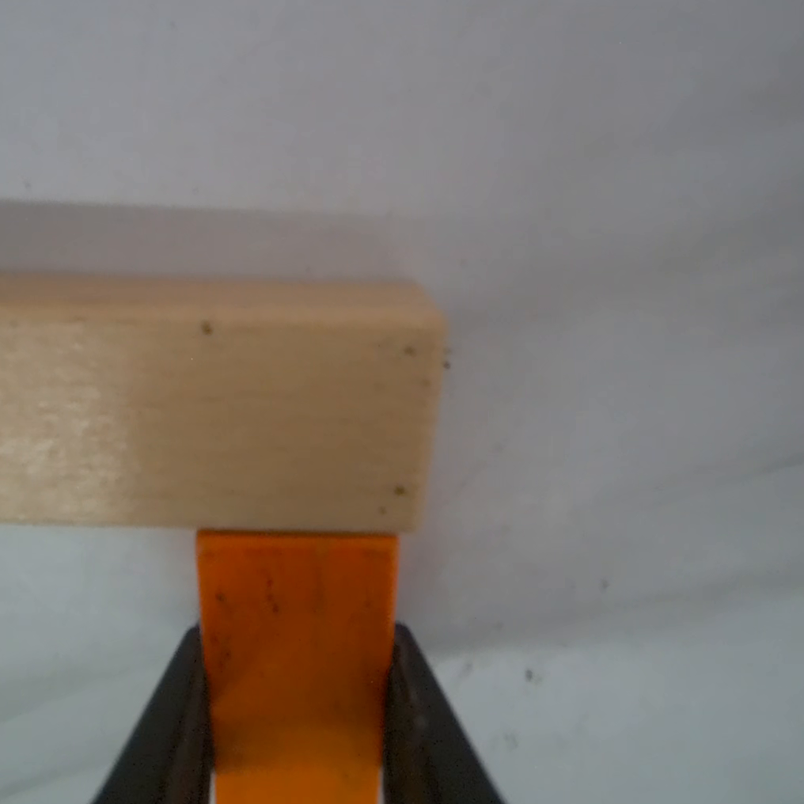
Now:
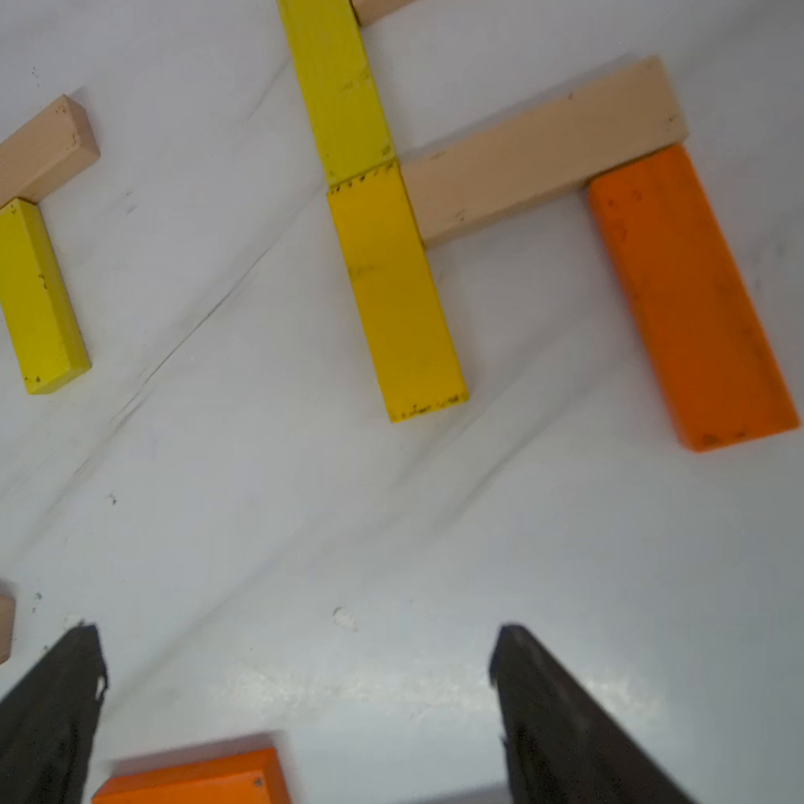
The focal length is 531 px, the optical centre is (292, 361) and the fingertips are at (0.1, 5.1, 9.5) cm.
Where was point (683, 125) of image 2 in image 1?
[414, 506]
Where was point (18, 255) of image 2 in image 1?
out of view
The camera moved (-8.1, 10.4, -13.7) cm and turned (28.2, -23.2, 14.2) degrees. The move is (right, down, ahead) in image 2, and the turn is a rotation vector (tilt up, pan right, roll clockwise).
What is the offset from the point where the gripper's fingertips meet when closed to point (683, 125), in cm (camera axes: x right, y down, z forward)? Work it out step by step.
Match in image 1: (414, 506)
Lens distortion: small
With the camera's turn undone = (414, 506) rotated by (-28.2, 23.2, -14.2) degrees = (894, 865)
Disparity in y = 865 - 125 = 740 px
Pixels from centre = 865 - 361 = 504 px
Depth = (focal length * move down - pixels from centre * move ahead) / disparity = (531 * 10.4 - 504 * (-13.7)) / 740 = (5522.4 - (-6904.8)) / 740 = 12427.2 / 740 = 16.8 cm
Right of the camera ~ 12.4 cm
Down from the camera ~ -7.0 cm
From the fingertips = (right, down, depth) - fingertips = (12.4, -7.0, 16.8) - (0.1, 5.1, 9.5) = (12.3, -12.1, 7.3) cm
Between the fingers? no
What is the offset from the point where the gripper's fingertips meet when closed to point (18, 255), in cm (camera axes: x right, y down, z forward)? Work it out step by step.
Match in image 1: out of view, so can't triangulate
Depth by eye ~ 26.7 cm
Right of the camera ~ -13.8 cm
Down from the camera ~ -5.0 cm
From the fingertips = (right, down, depth) - fingertips = (-13.8, -5.0, 26.7) - (0.1, 5.1, 9.5) = (-13.9, -10.1, 17.2) cm
Between the fingers? no
